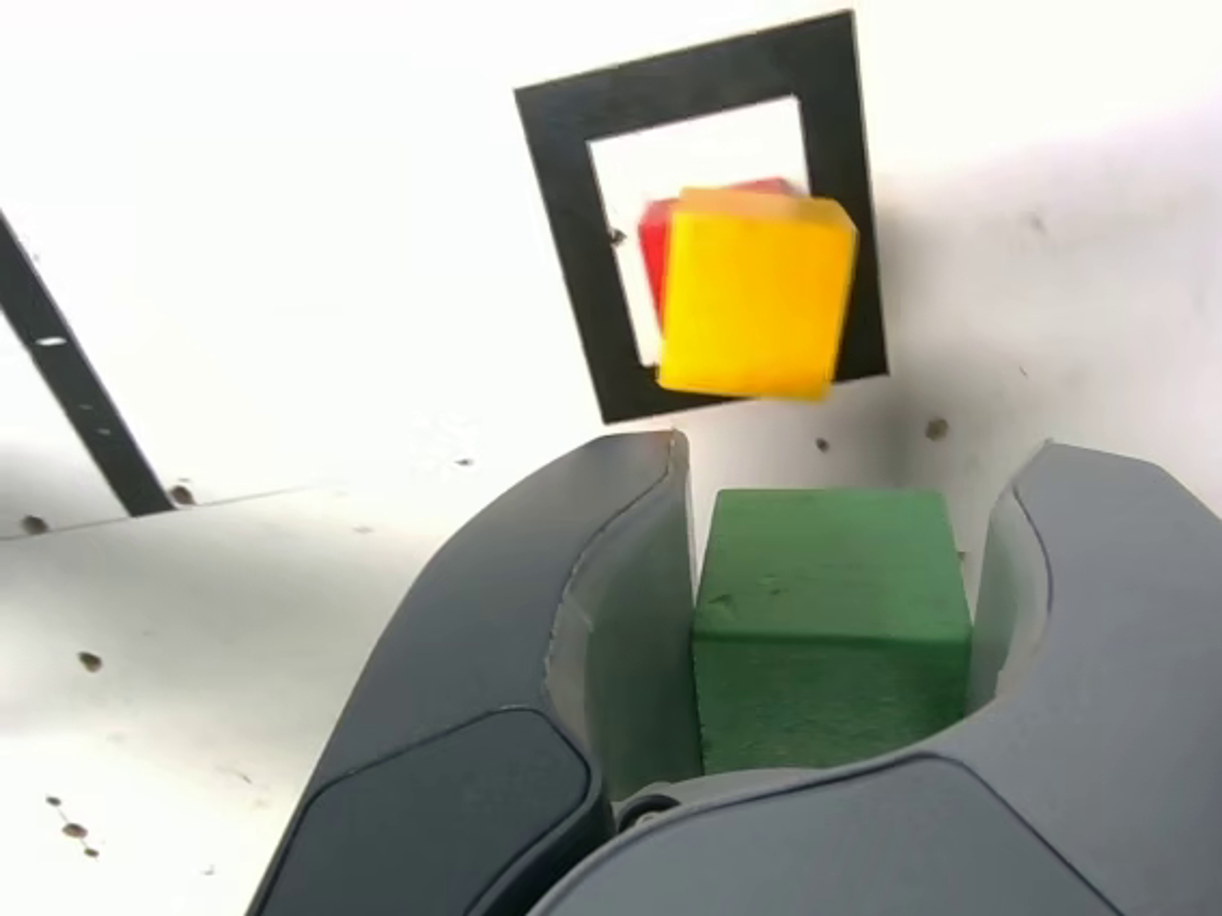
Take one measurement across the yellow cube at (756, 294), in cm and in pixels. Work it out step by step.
Actual size ~ 4.0 cm
Edge pixels: (666, 286), (846, 303)
Size in pixels = sqrt((846 - 666)**2 + (303 - 286)**2) = 181 px
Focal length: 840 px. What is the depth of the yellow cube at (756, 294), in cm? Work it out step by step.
Depth = focal length * actual size / size in pixels = 840 * 4.0 / 181 = 18.6 cm
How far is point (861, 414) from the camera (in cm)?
28.5
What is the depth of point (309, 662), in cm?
35.0
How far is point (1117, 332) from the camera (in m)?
0.267
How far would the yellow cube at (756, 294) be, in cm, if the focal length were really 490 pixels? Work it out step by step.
Depth = focal length * actual size / size in pixels = 490 * 4.0 / 181 = 10.8 cm
